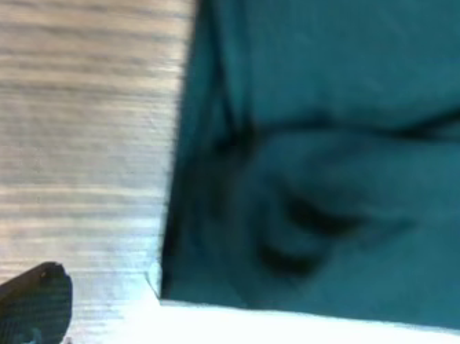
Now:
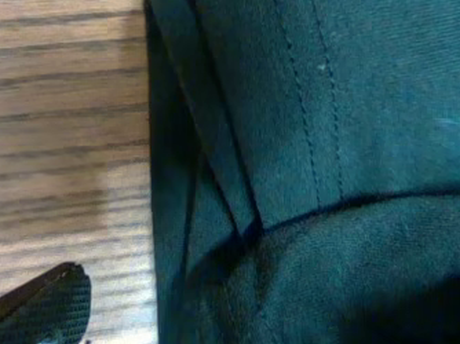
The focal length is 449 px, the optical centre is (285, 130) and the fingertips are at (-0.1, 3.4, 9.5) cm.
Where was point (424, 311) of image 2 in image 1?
[340, 203]
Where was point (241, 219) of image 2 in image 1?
[238, 123]
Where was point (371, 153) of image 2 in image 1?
[325, 96]
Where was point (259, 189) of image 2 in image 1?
[252, 106]
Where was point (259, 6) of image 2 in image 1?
out of view
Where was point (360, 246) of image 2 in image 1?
[308, 155]
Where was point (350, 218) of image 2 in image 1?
[306, 136]
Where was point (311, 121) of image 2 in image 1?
[290, 69]
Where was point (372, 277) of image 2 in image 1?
[312, 175]
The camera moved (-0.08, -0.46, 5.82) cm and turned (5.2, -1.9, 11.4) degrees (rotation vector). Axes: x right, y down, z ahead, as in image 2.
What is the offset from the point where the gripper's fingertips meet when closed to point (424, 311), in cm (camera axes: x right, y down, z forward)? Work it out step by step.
In image 1: (340, 203)
Lens distortion: small
Corrected for the turn = (340, 203) rotated by (-5.2, 1.9, -11.4) degrees = (374, 232)
Shift in y = 232 − 311 = -79 px
Pixels from centre = 232 − 130 = 102 px
Depth = (focal length × move down − pixels from centre × move ahead) / shift = (449 × (-0.46) − 102 × 5.82) / (-79) = (-206.54 − 593.64) / (-79) = -800.18 / (-79) = 10.1 cm
Right of the camera = (x − centre x) × depth / focal length = (424 − 285) × 10.1 / 449 = 3.1 cm
Down from the camera = (y − centre y) × depth / focal length = (311 − 130) × 10.1 / 449 = 4.1 cm
From the fingertips = (right, down, depth) − fingertips = (3.1, 4.1, 10.1) − (-0.1, 3.4, 9.5) = (3.2, 0.7, 0.6) cm
If I closed now, would that point be between the fingertips? maybe
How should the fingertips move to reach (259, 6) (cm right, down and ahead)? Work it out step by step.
In image 1: out of view, so can't triangulate
Depth ≈ 9.6 cm
Right of the camera = (x − centre x) × depth / focal length = (259 − 285) × 9.6 / 449 = -0.6 cm
Down from the camera = (y − centre y) × depth / focal length = (6 − 130) × 9.6 / 449 = -2.7 cm
From the fingertips = (right, down, depth) − fingertips = (-0.6, -2.7, 9.6) − (-0.1, 3.4, 9.5) = (-0.5, -6.1, 0.1) cm
If I closed now, would that point be between the fingertips? no
